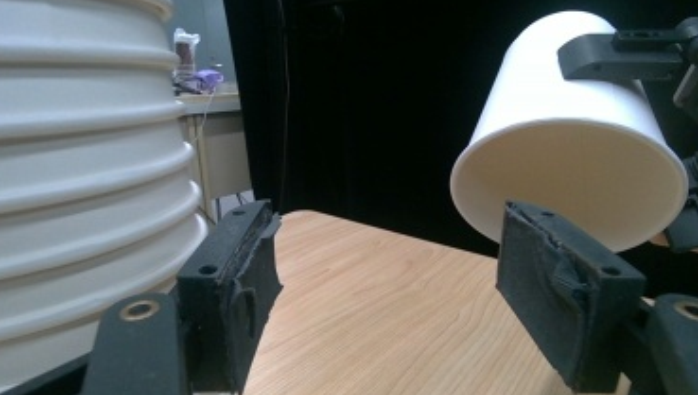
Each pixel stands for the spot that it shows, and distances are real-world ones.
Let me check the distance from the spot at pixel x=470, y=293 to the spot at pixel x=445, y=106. 885mm.
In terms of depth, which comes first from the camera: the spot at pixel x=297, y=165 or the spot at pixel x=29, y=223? The spot at pixel x=29, y=223.
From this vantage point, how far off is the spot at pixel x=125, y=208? 96mm.
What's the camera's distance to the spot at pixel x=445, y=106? 1191mm.
